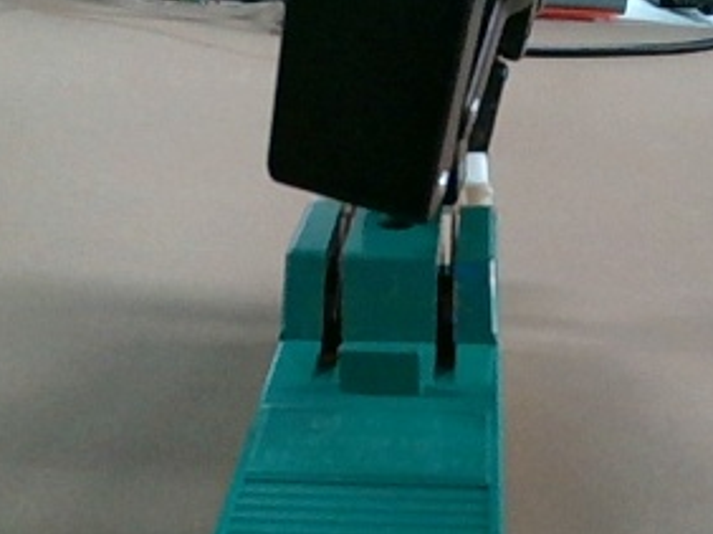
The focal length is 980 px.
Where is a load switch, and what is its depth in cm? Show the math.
Position in the image: (360, 509)
Edges: (231, 485), (504, 485)
Size in the image = 504 − 231 = 273 px
Actual size ≈ 4.3 cm
Depth = focal length × actual size ÷ size in the image = 980 × 4.3 ÷ 273 = 15.4 cm
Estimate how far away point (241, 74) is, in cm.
47.2
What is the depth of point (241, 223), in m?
0.317
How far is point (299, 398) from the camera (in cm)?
17.4
